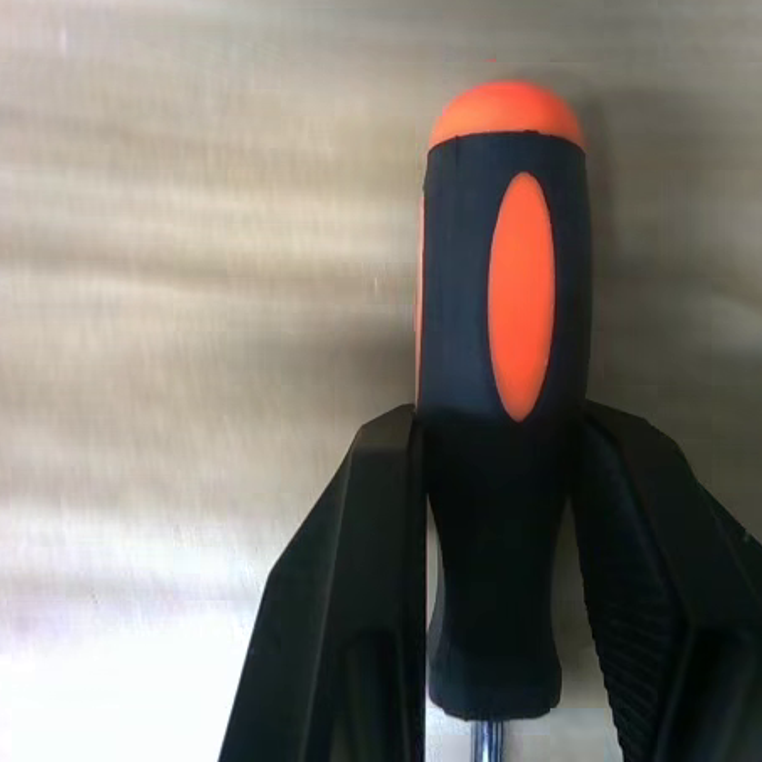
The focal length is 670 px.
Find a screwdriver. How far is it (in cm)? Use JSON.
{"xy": [500, 377], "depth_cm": 8.3}
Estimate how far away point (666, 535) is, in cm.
6.5
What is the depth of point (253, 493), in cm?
10.7
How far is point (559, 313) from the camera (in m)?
0.083
